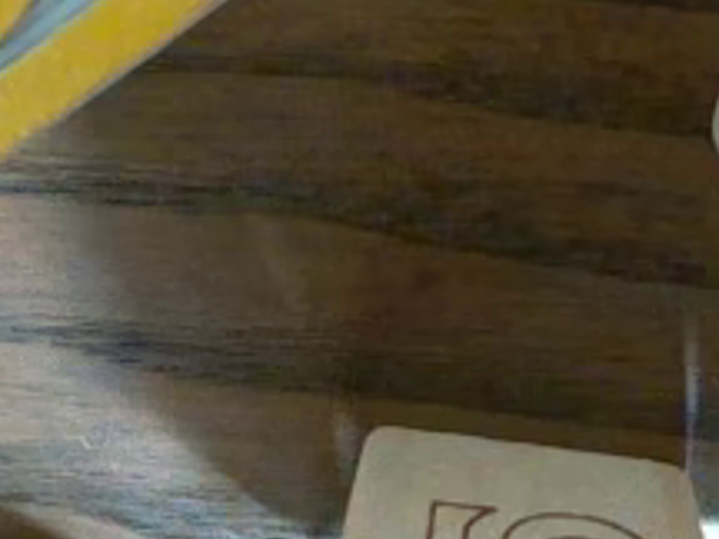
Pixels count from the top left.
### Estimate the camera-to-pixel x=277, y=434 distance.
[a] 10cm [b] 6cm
[a]

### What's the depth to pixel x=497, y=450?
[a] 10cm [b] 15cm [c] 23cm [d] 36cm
[a]

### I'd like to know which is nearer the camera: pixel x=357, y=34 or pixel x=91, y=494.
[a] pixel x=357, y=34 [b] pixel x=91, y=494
[a]

